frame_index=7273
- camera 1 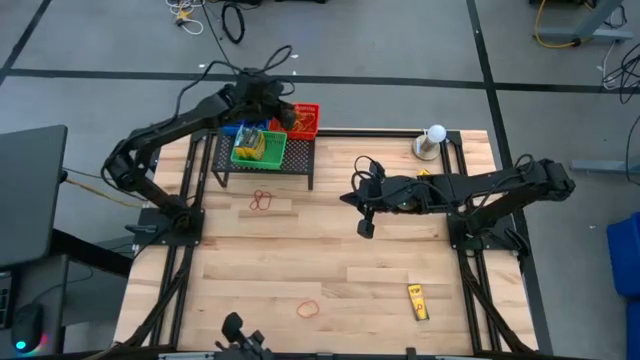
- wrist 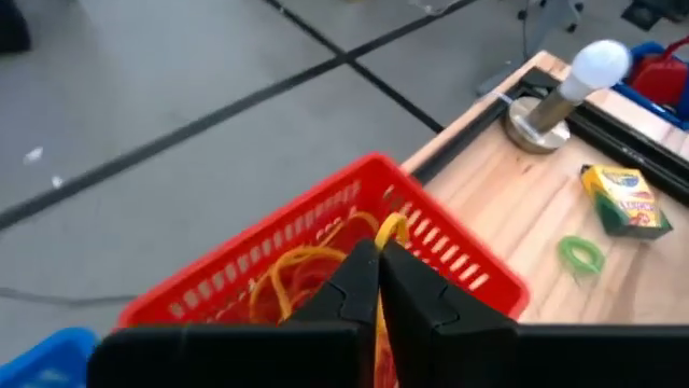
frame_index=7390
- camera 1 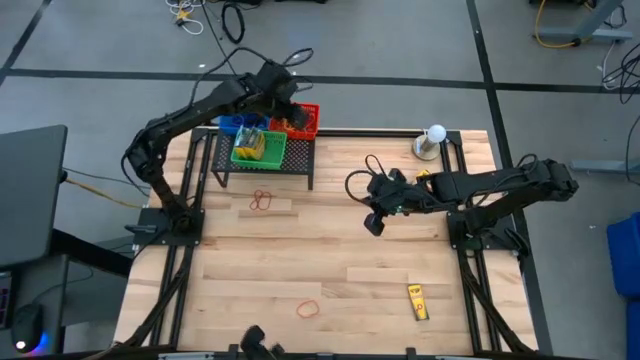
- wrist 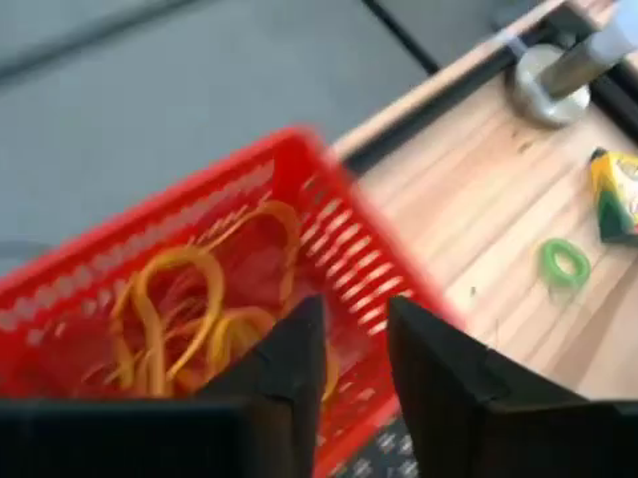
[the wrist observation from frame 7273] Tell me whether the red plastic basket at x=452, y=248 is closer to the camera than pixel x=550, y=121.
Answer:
Yep.
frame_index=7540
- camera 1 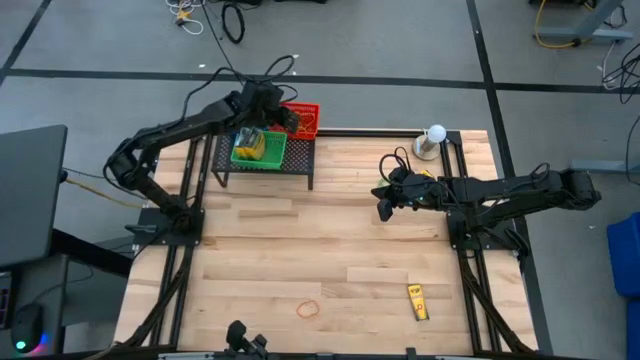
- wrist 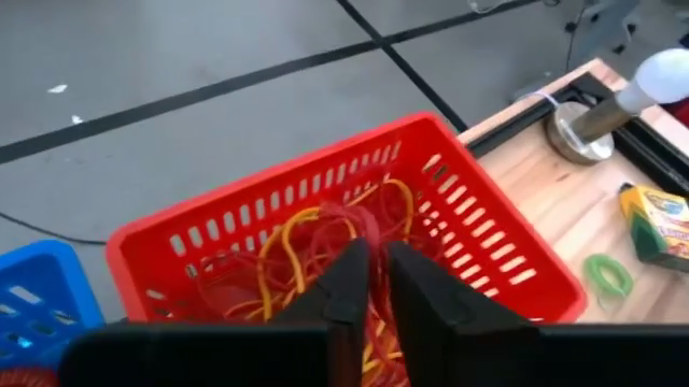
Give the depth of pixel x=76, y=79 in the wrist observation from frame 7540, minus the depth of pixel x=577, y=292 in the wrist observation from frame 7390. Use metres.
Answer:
0.96 m.
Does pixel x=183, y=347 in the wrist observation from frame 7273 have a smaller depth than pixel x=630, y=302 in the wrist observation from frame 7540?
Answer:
Yep.
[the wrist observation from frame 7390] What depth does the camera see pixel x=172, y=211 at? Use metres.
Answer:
0.17 m.
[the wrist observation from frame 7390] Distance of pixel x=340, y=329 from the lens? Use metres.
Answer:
0.21 m.
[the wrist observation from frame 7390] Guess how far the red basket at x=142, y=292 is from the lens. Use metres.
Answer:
0.18 m.
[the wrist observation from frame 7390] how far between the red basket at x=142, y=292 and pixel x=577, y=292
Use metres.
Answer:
0.41 m.
